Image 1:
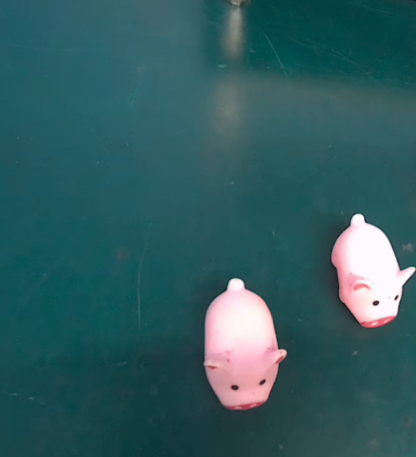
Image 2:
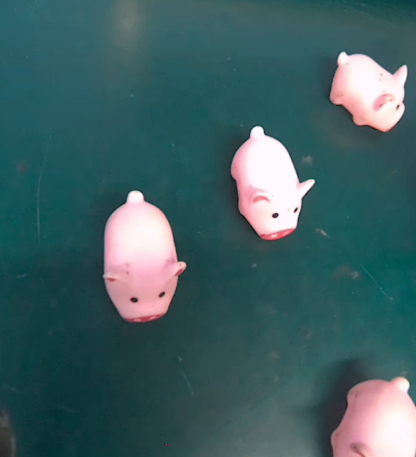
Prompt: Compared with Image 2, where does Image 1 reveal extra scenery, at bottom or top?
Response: top

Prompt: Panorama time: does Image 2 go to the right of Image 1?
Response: yes

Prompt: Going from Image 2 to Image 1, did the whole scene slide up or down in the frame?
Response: down

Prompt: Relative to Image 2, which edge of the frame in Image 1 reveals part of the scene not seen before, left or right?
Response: left

